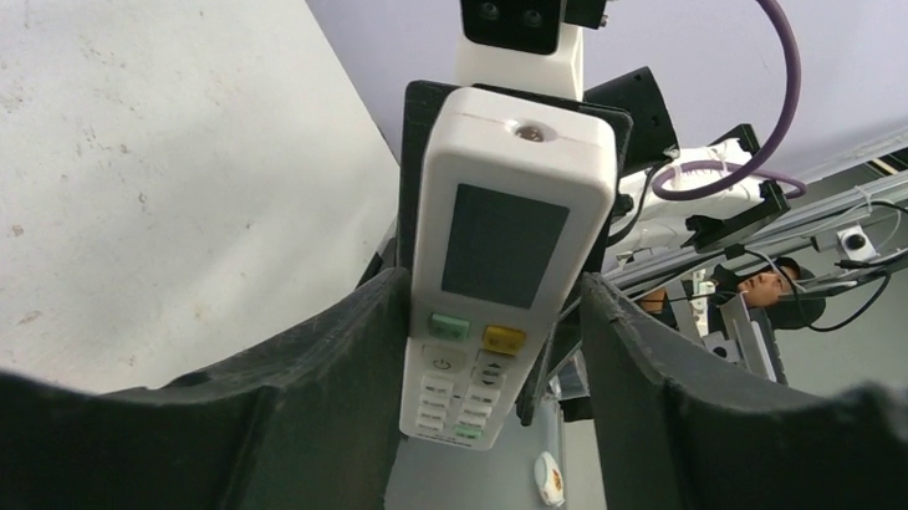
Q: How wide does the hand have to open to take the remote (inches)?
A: 1.4 inches
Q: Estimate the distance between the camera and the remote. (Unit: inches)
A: 4.1 inches
